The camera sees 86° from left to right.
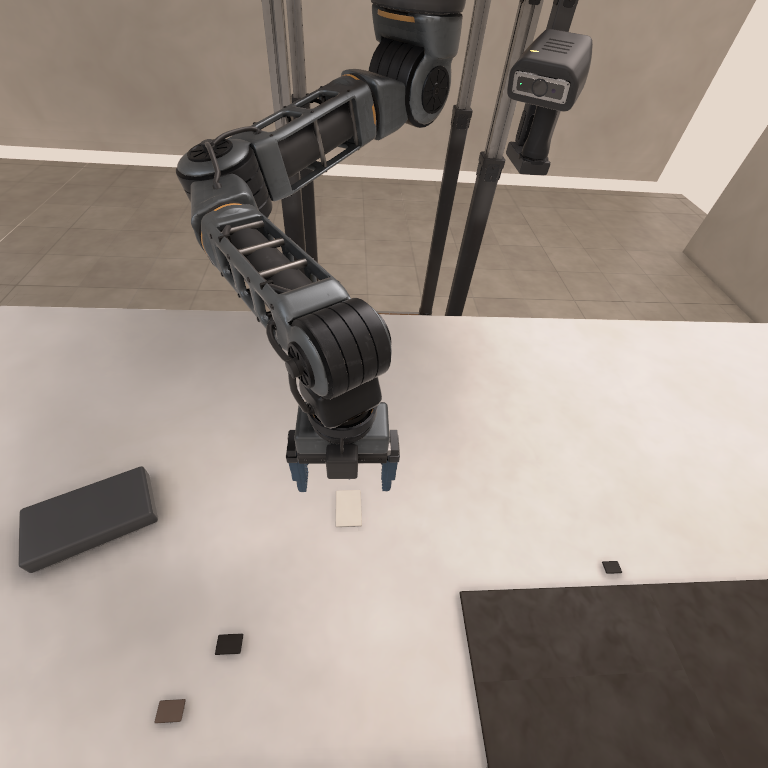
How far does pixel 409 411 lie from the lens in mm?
776

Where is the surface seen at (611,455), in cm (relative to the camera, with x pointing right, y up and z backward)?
(41.3, -13.0, -74.1)

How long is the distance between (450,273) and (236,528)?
2145 mm

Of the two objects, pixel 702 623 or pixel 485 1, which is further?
pixel 485 1

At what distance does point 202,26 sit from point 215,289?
2040 millimetres

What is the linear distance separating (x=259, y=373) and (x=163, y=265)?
74.99 inches

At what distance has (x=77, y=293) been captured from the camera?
2.085m

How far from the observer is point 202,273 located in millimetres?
2279

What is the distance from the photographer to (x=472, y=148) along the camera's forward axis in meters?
3.440

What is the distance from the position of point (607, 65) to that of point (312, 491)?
3.947 m

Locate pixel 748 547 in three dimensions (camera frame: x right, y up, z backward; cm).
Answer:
(57.3, -25.7, -64.2)

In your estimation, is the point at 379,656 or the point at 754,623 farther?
the point at 754,623

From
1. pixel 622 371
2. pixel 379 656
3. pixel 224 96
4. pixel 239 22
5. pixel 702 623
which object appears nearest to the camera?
pixel 379 656

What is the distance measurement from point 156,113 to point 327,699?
398.1 centimetres

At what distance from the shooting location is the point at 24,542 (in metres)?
0.542

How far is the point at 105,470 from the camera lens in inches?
25.62

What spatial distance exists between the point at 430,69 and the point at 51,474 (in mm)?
882

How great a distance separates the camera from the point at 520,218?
302.6 cm

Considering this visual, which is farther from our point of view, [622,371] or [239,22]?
[239,22]

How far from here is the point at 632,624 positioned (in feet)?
1.798

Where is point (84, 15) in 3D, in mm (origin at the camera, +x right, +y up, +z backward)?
(-1984, 2442, -2707)

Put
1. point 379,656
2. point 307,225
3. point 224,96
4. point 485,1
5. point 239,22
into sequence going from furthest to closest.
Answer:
point 224,96, point 239,22, point 307,225, point 485,1, point 379,656

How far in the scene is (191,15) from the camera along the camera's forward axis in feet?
8.973
